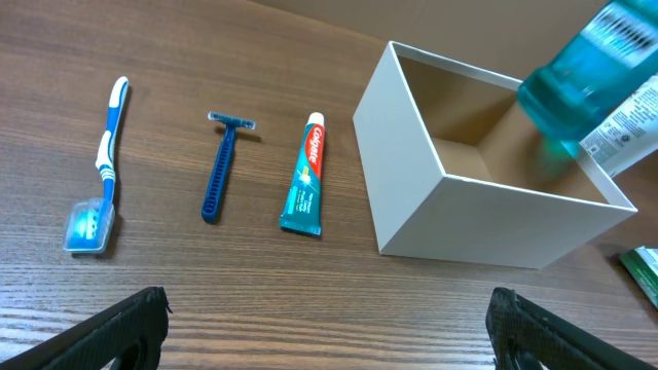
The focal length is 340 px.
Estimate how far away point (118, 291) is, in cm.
20.4
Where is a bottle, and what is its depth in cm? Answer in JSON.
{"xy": [574, 90], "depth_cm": 28.1}
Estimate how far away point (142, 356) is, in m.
0.084
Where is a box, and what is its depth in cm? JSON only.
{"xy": [465, 207], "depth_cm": 24.0}
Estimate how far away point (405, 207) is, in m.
0.253
